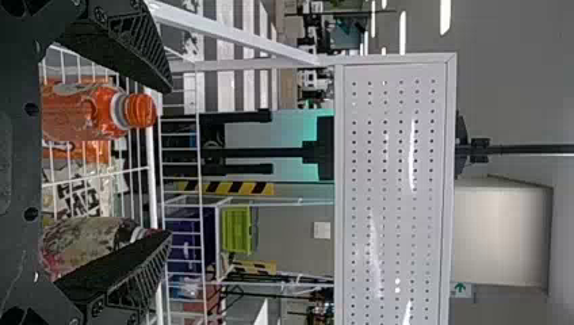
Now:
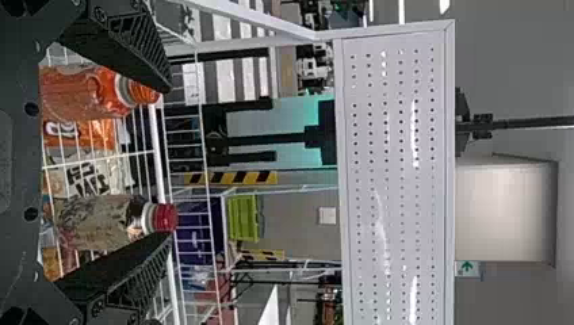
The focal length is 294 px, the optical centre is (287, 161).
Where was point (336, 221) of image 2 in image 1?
[331, 237]
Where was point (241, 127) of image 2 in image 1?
[239, 139]
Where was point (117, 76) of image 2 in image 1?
[113, 97]
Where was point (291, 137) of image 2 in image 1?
[289, 151]
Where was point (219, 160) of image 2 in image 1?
[216, 170]
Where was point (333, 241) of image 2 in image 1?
[327, 256]
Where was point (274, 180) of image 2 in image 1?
[270, 192]
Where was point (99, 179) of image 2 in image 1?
[90, 193]
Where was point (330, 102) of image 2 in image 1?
[330, 118]
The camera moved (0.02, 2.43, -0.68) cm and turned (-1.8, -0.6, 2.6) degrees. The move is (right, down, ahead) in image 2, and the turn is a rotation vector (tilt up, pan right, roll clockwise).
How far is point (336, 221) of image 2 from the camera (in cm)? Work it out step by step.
In image 1: (331, 237)
Lens distortion: small
Without the rotation = (331, 237) rotated by (1.8, 0.6, -2.6) degrees = (337, 225)
Disparity in y = 225 − 221 = 4 px, too small to triangulate
Estimated depth ≈ 220.3 cm
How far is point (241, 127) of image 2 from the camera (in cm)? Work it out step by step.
In image 1: (239, 139)
Lens distortion: small
Without the rotation = (239, 139) rotated by (1.8, 0.6, -2.6) degrees = (241, 132)
Disparity in y = 132 − 127 = 5 px, too small to triangulate
Estimated depth ≈ 235.4 cm
